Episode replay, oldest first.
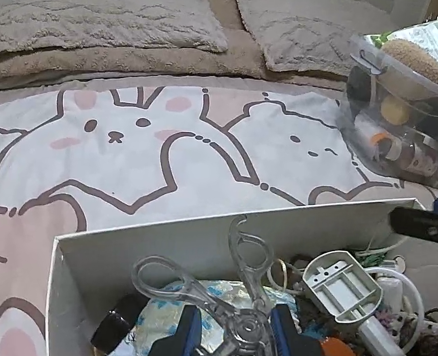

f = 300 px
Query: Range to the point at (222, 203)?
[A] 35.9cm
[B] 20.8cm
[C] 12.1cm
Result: [A] 35.9cm
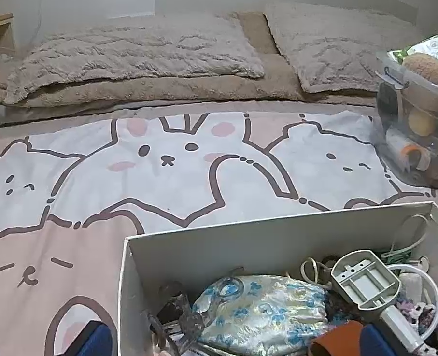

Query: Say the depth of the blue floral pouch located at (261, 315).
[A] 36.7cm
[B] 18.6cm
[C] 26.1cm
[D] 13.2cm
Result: [B] 18.6cm
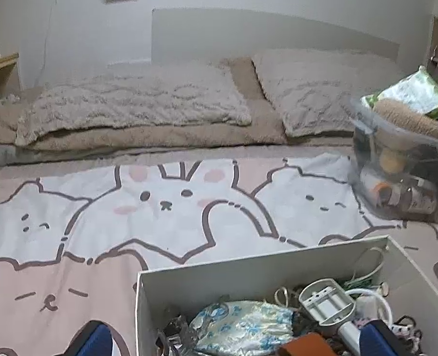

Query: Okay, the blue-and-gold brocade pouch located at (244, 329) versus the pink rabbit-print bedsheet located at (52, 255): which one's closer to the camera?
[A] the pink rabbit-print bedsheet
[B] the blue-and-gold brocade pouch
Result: [B] the blue-and-gold brocade pouch
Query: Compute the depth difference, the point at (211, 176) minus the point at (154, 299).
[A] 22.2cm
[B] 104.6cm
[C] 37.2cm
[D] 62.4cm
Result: [C] 37.2cm
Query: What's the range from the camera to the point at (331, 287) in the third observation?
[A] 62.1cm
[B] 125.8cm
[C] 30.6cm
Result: [C] 30.6cm
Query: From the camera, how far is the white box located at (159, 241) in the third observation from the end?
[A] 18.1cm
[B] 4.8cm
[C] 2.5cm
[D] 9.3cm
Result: [A] 18.1cm
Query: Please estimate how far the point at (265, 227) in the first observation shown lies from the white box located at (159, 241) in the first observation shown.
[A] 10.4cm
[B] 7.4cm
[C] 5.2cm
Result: [B] 7.4cm
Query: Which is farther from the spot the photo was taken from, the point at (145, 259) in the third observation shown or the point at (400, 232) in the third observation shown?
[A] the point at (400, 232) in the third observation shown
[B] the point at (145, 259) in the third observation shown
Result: [A] the point at (400, 232) in the third observation shown
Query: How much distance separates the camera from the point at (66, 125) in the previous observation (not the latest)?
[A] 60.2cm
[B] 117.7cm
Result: [A] 60.2cm
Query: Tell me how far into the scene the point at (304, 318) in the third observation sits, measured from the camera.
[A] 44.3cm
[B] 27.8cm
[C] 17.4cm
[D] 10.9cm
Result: [B] 27.8cm
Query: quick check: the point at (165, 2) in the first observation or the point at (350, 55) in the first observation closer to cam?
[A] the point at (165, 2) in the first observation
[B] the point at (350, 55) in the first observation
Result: [B] the point at (350, 55) in the first observation
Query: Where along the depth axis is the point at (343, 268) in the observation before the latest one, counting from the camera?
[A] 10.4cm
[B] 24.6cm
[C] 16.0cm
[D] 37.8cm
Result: [B] 24.6cm
